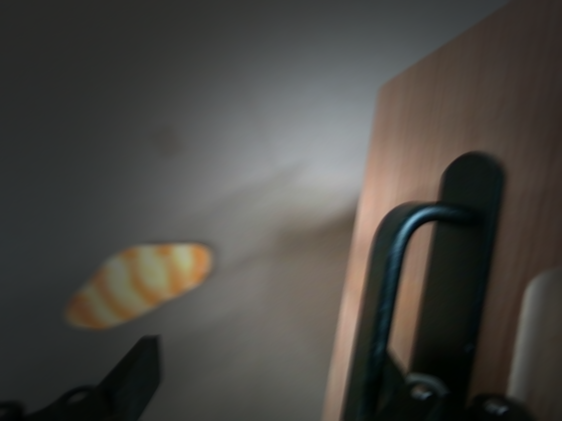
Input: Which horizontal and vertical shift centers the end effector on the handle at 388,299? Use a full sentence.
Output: For a straight-on approach to the handle at 388,299, shift the end effector 4.7 cm right and 3.2 cm up.
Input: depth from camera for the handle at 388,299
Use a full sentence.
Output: The handle at 388,299 lies at roughly 11.4 cm from the camera.
